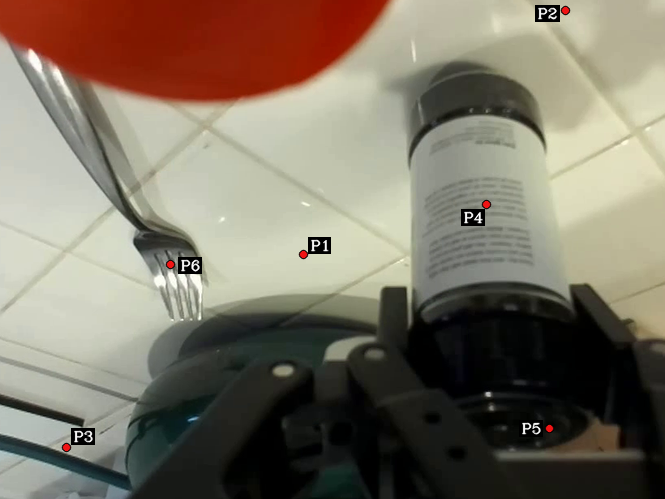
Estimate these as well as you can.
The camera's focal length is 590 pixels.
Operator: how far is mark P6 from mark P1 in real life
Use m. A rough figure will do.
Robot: 0.06 meters
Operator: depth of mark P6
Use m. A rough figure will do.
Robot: 0.28 meters
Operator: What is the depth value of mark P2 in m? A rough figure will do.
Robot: 0.17 meters
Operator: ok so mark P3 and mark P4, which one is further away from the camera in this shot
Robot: mark P3
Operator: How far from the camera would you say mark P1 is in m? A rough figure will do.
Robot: 0.28 meters
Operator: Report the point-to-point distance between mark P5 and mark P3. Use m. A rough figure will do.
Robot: 0.48 meters
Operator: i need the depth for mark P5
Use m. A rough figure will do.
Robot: 0.14 meters
